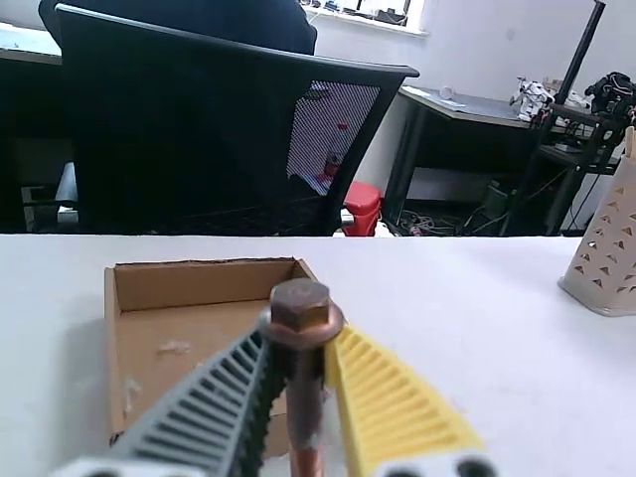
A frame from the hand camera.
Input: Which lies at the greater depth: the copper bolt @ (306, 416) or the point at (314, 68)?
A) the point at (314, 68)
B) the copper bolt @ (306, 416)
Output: A
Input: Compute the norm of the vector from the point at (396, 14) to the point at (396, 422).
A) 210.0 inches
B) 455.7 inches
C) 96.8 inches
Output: C
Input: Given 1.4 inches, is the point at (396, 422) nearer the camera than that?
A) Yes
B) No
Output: B
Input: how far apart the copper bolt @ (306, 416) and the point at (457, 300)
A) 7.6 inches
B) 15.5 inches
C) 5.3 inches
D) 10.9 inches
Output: B
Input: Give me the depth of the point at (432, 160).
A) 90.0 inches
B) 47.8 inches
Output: A
